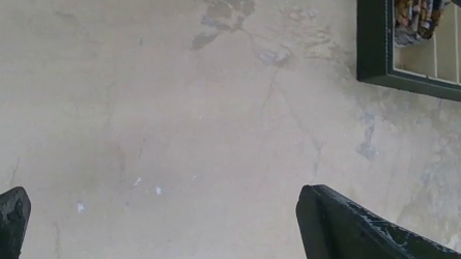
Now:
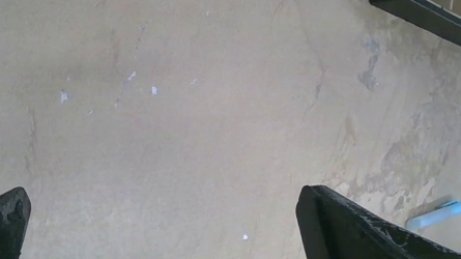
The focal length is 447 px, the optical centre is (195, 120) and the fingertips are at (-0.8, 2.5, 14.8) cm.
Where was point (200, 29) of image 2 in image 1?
[195, 132]
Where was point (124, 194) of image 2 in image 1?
out of view
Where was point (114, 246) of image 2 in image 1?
out of view
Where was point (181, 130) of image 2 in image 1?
[187, 221]
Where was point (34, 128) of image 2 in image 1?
[58, 237]
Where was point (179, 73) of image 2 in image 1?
[180, 172]
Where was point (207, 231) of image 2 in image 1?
out of view
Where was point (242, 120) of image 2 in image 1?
[244, 205]
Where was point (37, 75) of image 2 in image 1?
[57, 192]
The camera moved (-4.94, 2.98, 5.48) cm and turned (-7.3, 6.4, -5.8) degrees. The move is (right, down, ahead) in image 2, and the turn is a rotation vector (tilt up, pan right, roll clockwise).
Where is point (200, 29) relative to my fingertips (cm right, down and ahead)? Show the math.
Same point in image 1: (195, 132)
Lens distortion: small
Without the rotation = (195, 132) rotated by (7.3, -6.4, 5.8) degrees = (146, 72)
Disparity in x = 146 - 200 = -54 px
Pixels from centre = 146 - 195 = -49 px
Depth = (focal length * move right - pixels from centre * move ahead) / disparity = (447 * (-4.94) - (-49) * 5.48) / (-54) = (-2208.18 - (-268.52)) / (-54) = -1939.66 / (-54) = 35.9 cm
Right of the camera = (x - centre x) * depth / focal length = (200 - 195) * 35.9 / 447 = 0.4 cm
Down from the camera = (y - centre y) * depth / focal length = (29 - 120) * 35.9 / 447 = -7.3 cm
Offset = (right, down, depth) - fingertips = (0.4, -7.3, 35.9) - (-0.8, 2.5, 14.8) = (1.2, -9.8, 21.1) cm
Would closing now pinch that exact spot? no
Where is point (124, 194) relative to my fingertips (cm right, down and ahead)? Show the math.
Same point in image 1: out of view, so can't triangulate
Depth ~ 33.9 cm
Right of the camera = (x - centre x) * depth / focal length = (124 - 195) * 33.9 / 447 = -5.4 cm
Down from the camera = (y - centre y) * depth / focal length = (194 - 120) * 33.9 / 447 = 5.6 cm
Offset = (right, down, depth) - fingertips = (-5.4, 5.6, 33.9) - (-0.8, 2.5, 14.8) = (-4.6, 3.1, 19.1) cm
Would closing now pinch that exact spot? no
